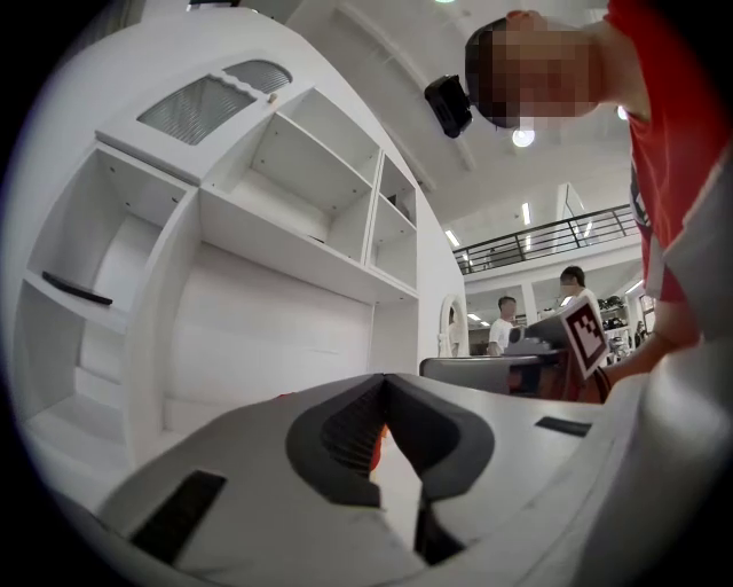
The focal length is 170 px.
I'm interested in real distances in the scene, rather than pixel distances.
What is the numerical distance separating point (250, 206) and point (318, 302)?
37.6cm

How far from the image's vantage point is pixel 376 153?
61.1 cm

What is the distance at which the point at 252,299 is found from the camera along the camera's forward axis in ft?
1.38

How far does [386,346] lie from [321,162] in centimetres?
66.1

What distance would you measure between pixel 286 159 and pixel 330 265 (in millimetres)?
363

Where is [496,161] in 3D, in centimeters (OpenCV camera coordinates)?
(219.3, -231.2, 220.6)

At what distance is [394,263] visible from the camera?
72.0cm

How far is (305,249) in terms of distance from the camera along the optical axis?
35.5cm

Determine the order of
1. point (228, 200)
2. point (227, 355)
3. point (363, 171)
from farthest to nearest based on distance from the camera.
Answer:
point (363, 171) → point (227, 355) → point (228, 200)

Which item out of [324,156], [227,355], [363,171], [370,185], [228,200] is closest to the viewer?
[228,200]

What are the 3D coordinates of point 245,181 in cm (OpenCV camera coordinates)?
(-39.1, -34.4, 41.3)

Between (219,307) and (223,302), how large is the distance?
1.9 cm

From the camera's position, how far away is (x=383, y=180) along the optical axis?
0.75 metres

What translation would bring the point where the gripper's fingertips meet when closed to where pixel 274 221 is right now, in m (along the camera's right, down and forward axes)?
(-0.186, -0.183, 0.169)

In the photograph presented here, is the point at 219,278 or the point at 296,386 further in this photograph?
the point at 296,386

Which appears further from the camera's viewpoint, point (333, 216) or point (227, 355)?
point (333, 216)

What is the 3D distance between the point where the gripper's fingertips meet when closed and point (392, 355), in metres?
0.54

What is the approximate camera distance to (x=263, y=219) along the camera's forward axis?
0.27m

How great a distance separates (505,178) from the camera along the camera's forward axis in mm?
2352

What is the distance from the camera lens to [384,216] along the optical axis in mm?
634

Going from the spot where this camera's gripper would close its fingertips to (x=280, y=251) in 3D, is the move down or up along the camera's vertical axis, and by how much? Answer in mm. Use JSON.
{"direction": "up", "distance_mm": 148}

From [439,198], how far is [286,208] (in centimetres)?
338.7

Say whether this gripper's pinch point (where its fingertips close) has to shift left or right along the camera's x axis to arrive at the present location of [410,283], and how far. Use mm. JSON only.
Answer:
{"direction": "right", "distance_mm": 140}

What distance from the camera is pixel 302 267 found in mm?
441

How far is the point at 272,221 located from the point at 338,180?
0.33m

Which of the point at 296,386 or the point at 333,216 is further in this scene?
the point at 333,216

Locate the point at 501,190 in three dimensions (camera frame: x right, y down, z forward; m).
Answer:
(2.433, -1.913, 2.530)
